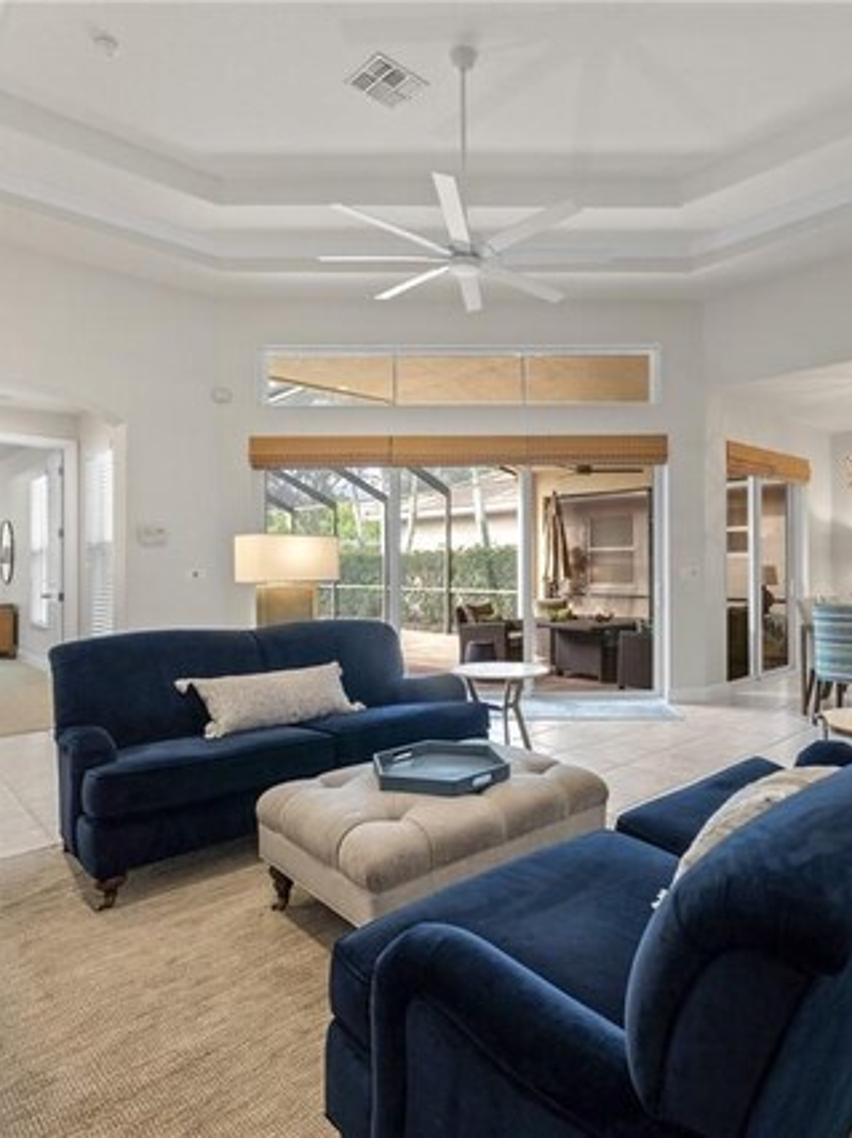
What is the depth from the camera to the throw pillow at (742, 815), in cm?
146.8
